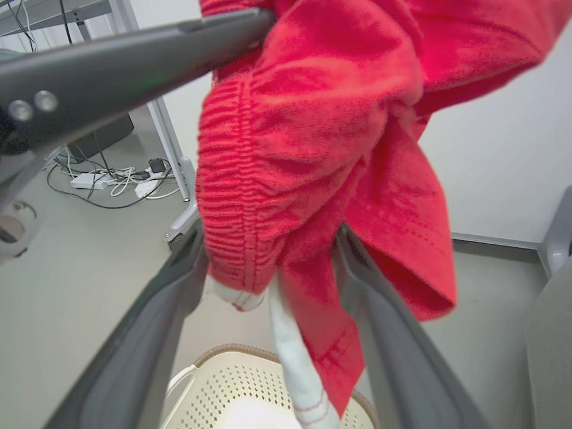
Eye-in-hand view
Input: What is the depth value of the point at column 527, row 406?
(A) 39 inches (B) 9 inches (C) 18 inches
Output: C
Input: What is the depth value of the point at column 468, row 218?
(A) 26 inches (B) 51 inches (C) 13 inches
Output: A
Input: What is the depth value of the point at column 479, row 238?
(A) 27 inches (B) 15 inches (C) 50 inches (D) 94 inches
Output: A
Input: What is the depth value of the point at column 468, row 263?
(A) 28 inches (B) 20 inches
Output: A
